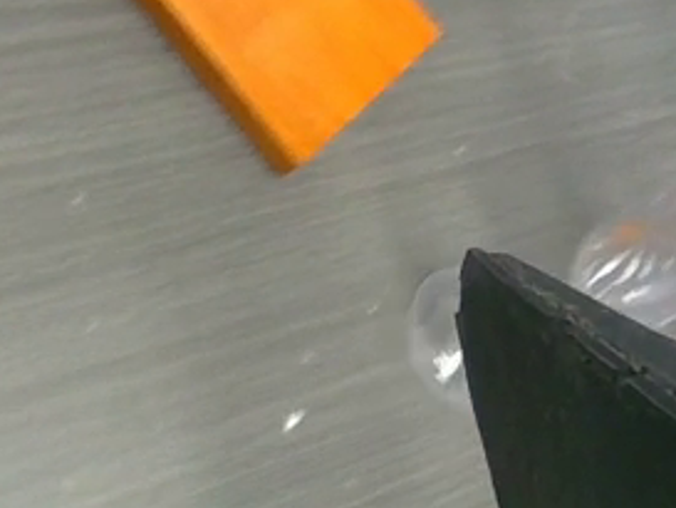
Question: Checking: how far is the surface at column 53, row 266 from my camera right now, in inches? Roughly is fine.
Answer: It's roughly 17in from the lens.

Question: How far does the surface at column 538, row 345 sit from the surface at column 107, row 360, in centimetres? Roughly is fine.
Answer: I'd say 33cm.

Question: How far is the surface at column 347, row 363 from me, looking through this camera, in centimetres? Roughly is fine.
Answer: It's 49cm away.

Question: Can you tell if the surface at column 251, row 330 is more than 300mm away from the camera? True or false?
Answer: True.

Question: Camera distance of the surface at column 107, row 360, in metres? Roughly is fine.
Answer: About 0.43m.

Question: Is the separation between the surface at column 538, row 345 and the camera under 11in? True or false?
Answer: True.

